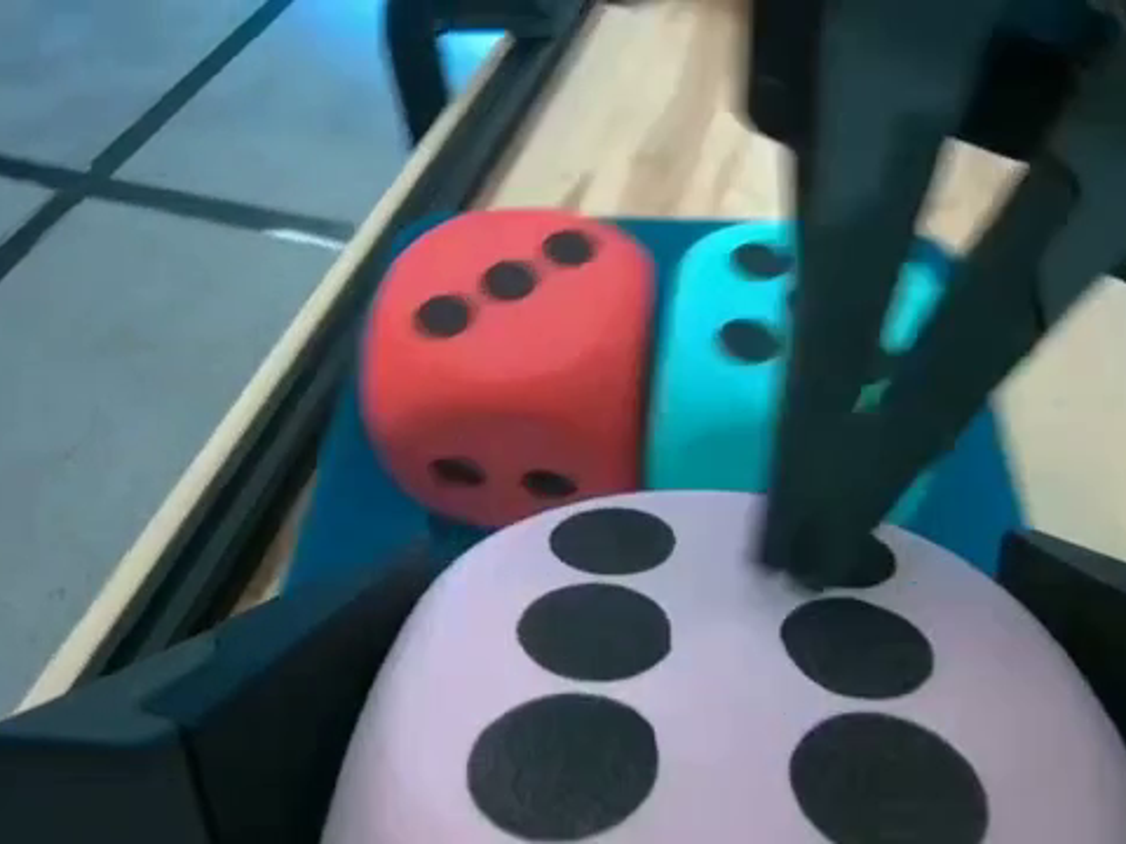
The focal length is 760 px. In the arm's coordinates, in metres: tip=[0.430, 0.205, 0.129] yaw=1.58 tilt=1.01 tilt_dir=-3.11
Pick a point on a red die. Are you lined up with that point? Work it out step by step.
Red die: at (503, 352)
Spot straight below the gripper: (729, 561)
Gap right in the image ≈ -0.053 m
Gap up in the image ≈ 0.087 m
Image right, in the arm's axes = (cos(yaw), sin(yaw)) = (cos(1.58), sin(1.58)) = (-0.009, 1.000)
Image up, in the arm's axes = (-sin(yaw), cos(yaw)) = (-1.000, -0.009)
Move = gap right × image right + gap up × image up = -0.053 × (-0.009, 1.000) + 0.087 × (-1.000, -0.009) = (-0.087, -0.054) m
Target = tip + move = (0.430, 0.205) + (-0.087, -0.054) = (0.343, 0.151) m
Distance to move = √((-0.087)² + (-0.054)²) = 0.102 m
Lined up (within 0.02 m)? 0.102 ≥ 0.02, so no
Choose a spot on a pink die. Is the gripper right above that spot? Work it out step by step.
Pink die: at (726, 681)
Spot straight below the gripper: (729, 561)
Gap right in the image ≈ -0.002 m
Gap up in the image ≈ -0.026 m
Image right, in the arm's axes = (cos(yaw), sin(yaw)) = (cos(1.58), sin(1.58)) = (-0.009, 1.000)
Image up, in the arm's axes = (-sin(yaw), cos(yaw)) = (-1.000, -0.009)
Move = gap right × image right + gap up × image up = -0.002 × (-0.009, 1.000) + (-0.026) × (-1.000, -0.009) = (0.026, -0.002) m
Target = tip + move = (0.430, 0.205) + (0.026, -0.002) = (0.456, 0.203) m
Distance to move = √(0.026² + (-0.002)²) = 0.026 m
Lined up (within 0.02 m)? 0.026 ≥ 0.02, so no
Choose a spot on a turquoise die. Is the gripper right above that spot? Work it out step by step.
Turquoise die: at (730, 352)
Spot straight below the gripper: (729, 561)
Gap right in the image ≈ 0.007 m
Gap up in the image ≈ 0.088 m
Image right, in the arm's axes = (cos(yaw), sin(yaw)) = (cos(1.58), sin(1.58)) = (-0.009, 1.000)
Image up, in the arm's axes = (-sin(yaw), cos(yaw)) = (-1.000, -0.009)
Move = gap right × image right + gap up × image up = 0.007 × (-0.009, 1.000) + 0.088 × (-1.000, -0.009) = (-0.088, 0.006) m
Target = tip + move = (0.430, 0.205) + (-0.088, 0.006) = (0.342, 0.211) m
Distance to move = √((-0.088)² + 0.006²) = 0.088 m
Lined up (within 0.02 m)? 0.088 ≥ 0.02, so no
